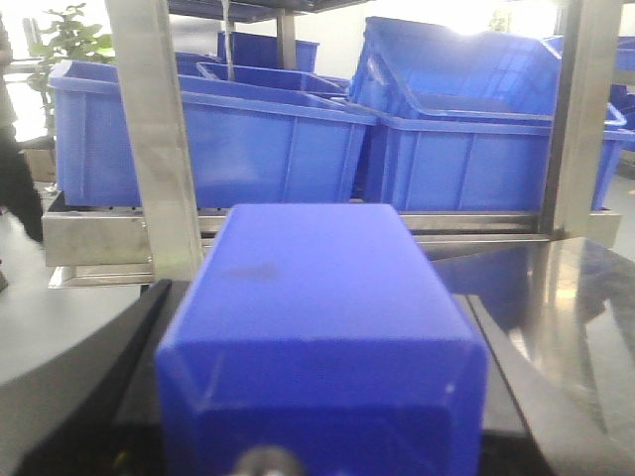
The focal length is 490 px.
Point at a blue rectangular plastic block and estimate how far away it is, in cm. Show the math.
Position in the image: (323, 338)
Edges: (163, 340), (481, 340)
Size in the image = 481 − 163 = 318 px
Actual size ≈ 4.4 cm
Depth = focal length × actual size / size in the image = 490 × 4.4 / 318 = 6.8 cm
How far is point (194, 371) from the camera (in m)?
0.066
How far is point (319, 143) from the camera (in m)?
0.763
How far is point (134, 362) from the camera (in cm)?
8.7
